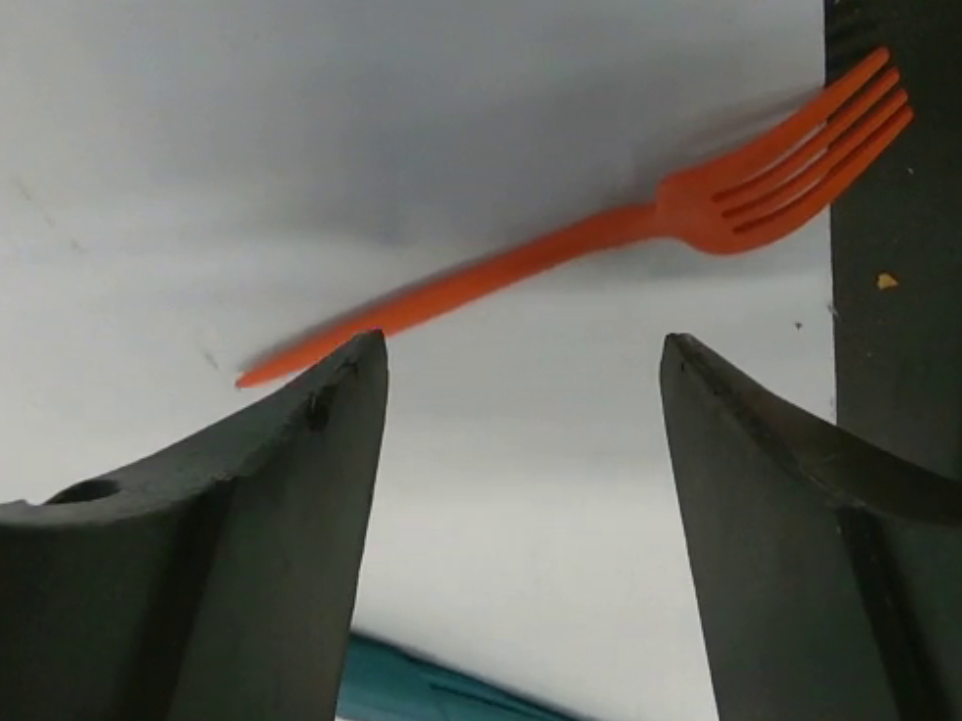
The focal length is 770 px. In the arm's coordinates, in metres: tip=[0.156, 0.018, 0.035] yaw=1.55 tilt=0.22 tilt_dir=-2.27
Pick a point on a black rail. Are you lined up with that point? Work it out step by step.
Black rail: at (915, 185)
Going straight down, the gripper lands at: (545, 271)
Offset right in the picture ≈ 0.070 m
Offset up in the picture ≈ 0.025 m
Picture right, in the arm's axes = (cos(yaw), sin(yaw)) = (cos(1.55), sin(1.55)) = (0.021, 1.000)
Picture up, in the arm's axes = (-sin(yaw), cos(yaw)) = (-1.000, 0.021)
Move = offset right * picture right + offset up * picture up = 0.070 * (0.021, 1.000) + 0.025 * (-1.000, 0.021) = (-0.024, 0.071) m
New position = tip + move = (0.156, 0.018) + (-0.024, 0.071) = (0.132, 0.089) m
Distance to move = sqrt((-0.024)^2 + 0.071^2) = 0.075 m
Lined up (within 0.02 m)? 0.075 >= 0.02, so no
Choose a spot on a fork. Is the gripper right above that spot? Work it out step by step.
Fork: at (582, 240)
Going straight down, the gripper lands at: (545, 271)
Offset right in the picture ≈ 0.008 m
Offset up in the picture ≈ 0.010 m
Picture right, in the arm's axes = (cos(yaw), sin(yaw)) = (cos(1.55), sin(1.55)) = (0.021, 1.000)
Picture up, in the arm's axes = (-sin(yaw), cos(yaw)) = (-1.000, 0.021)
Move = offset right * picture right + offset up * picture up = 0.008 * (0.021, 1.000) + 0.010 * (-1.000, 0.021) = (-0.010, 0.008) m
New position = tip + move = (0.156, 0.018) + (-0.010, 0.008) = (0.146, 0.026) m
Distance to move = sqrt((-0.010)^2 + 0.008^2) = 0.013 m
Lined up (within 0.02 m)? 0.013 < 0.02, so yes
